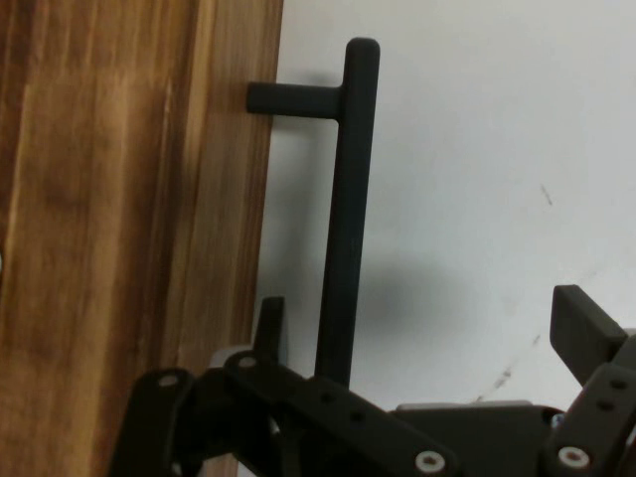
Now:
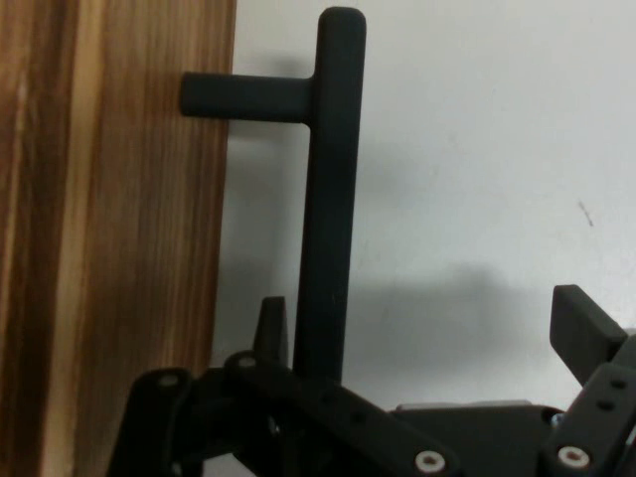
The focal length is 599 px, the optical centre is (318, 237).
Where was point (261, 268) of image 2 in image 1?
[295, 233]
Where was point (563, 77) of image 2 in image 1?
[533, 92]
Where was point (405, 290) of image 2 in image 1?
[406, 253]
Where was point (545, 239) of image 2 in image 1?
[514, 216]
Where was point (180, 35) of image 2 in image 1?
[248, 54]
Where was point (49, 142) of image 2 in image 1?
[179, 124]
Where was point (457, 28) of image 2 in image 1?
[452, 52]
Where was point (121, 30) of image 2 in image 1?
[219, 52]
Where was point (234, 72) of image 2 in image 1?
[280, 79]
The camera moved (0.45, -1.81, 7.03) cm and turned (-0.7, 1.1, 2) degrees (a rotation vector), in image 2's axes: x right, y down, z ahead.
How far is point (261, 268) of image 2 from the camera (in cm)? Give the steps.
In image 1: (295, 233)
Lens distortion: small
Without the rotation = (295, 233) rotated by (0.7, -1.1, -2) degrees = (283, 227)
Disparity in y = 227 - 268 = -41 px
Pixels from centre = 227 - 237 = -10 px
Depth = (focal length × move down - pixels from centre × move ahead) / disparity = (599 × (-1.81) - (-10) × 7.03) / (-41) = (-1084.19 - (-70.3)) / (-41) = -1013.89 / (-41) = 24.7 cm
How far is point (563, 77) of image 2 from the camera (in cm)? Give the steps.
In image 1: (533, 92)
Lens distortion: small
Without the rotation = (533, 92) rotated by (0.7, -1.1, -2) degrees = (515, 78)
Disparity in x = 515 - 563 = -48 px
Pixels from centre = 515 - 318 = 197 px
Depth = (focal length × move right - pixels from centre × move ahead) / disparity = (599 × 0.45 - 197 × 7.03) / (-48) = (269.55 - 1384.91) / (-48) = -1115.36 / (-48) = 23.2 cm
